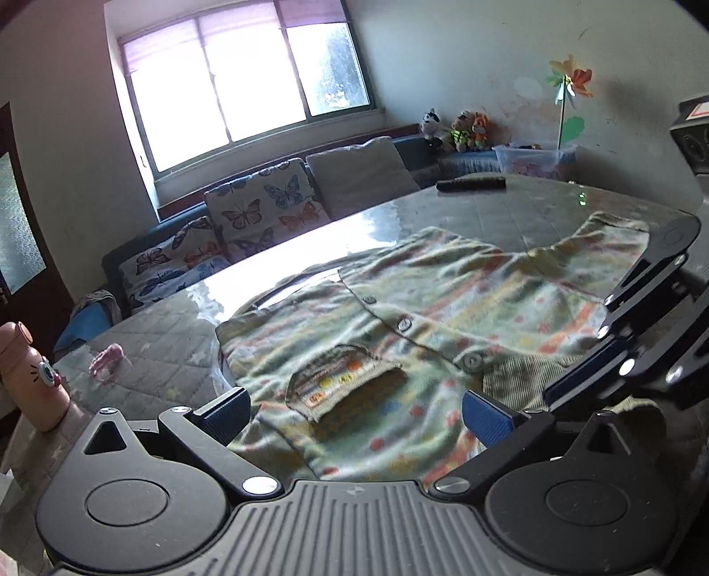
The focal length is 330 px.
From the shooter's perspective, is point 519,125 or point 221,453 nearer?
point 221,453

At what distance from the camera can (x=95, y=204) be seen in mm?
1424

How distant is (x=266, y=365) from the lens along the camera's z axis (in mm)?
305

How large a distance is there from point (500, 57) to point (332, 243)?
6.164 ft

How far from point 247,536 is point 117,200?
7.018 ft

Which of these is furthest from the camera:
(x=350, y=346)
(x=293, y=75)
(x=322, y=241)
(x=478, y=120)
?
(x=293, y=75)

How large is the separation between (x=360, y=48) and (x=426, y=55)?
934 mm

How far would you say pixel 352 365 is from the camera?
275 millimetres

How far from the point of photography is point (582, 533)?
1.48 inches

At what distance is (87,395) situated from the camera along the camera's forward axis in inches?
13.18

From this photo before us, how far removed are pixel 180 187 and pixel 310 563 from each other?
267.3 centimetres

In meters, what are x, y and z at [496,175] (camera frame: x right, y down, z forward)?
(0.362, -0.352, 0.747)

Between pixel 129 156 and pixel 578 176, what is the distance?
8.323 feet

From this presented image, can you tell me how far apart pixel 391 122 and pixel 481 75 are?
3.849ft

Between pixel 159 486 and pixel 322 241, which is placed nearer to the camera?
pixel 159 486

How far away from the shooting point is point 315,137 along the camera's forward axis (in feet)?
8.20

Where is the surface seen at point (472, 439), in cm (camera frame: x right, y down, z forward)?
(6.8, 7.6, 17.7)

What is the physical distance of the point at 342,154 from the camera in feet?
6.03

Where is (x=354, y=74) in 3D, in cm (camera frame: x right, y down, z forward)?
(-2.4, -224.4, 253.5)

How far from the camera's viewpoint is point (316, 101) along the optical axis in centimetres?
250.1

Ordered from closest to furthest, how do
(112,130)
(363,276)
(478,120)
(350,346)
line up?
(350,346), (363,276), (112,130), (478,120)

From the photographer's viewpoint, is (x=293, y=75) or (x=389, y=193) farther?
(x=293, y=75)

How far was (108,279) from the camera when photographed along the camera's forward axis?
1.48m
